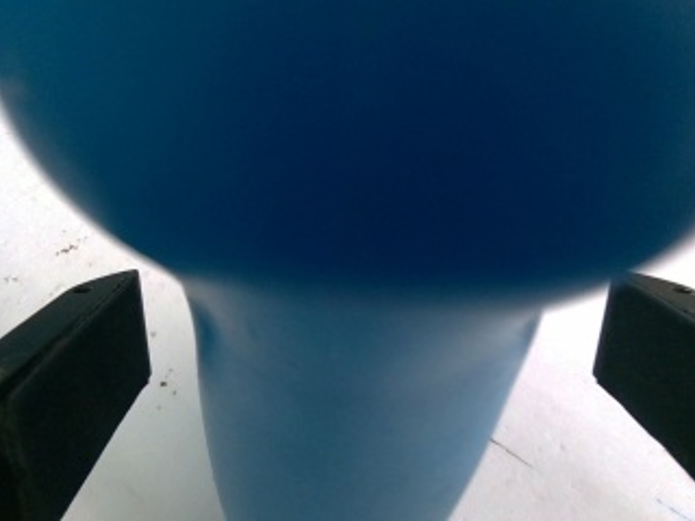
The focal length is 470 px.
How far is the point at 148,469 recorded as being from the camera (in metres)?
0.144

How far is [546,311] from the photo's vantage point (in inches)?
7.47

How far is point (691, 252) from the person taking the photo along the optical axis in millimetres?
220

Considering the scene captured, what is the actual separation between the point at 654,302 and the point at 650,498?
10.2cm

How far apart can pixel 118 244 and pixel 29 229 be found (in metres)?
0.044

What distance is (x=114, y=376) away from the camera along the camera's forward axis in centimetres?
7.9

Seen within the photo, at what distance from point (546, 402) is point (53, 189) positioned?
0.238 metres

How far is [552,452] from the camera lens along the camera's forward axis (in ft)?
0.511

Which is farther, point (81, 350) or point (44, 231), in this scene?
point (44, 231)

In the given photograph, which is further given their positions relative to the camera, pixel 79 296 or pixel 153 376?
pixel 153 376

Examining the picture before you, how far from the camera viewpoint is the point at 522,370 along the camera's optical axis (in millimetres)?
175

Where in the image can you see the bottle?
(357, 163)

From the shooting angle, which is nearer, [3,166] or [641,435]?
[641,435]

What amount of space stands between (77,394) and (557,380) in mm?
158

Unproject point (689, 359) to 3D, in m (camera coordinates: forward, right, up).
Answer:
(0.076, 0.054, -0.016)

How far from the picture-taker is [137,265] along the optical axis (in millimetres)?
197

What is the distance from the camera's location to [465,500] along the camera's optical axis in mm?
137

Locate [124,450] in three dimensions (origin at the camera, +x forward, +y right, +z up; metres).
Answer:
(0.147, -0.071, -0.061)
